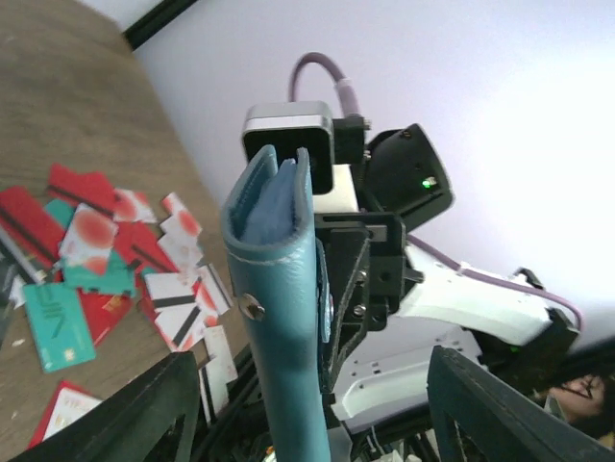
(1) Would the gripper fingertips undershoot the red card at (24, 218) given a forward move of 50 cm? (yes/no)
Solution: no
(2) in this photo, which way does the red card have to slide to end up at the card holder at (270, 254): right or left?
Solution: right
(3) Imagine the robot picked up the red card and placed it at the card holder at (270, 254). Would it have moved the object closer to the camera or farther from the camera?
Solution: closer
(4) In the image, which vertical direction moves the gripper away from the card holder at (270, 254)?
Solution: down
